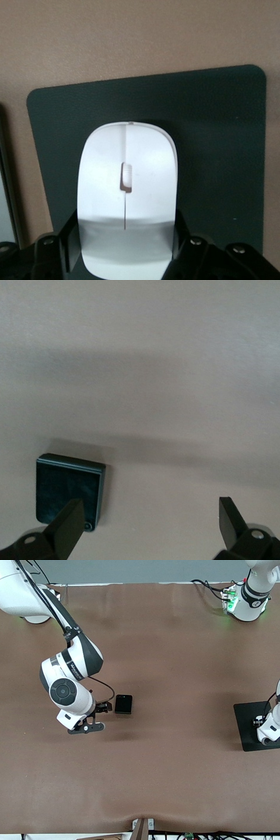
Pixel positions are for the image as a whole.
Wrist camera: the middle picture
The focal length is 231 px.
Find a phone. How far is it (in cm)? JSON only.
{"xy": [69, 489], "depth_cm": 24.9}
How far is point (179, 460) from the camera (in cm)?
25.0
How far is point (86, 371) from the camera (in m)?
0.23
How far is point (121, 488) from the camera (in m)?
0.26
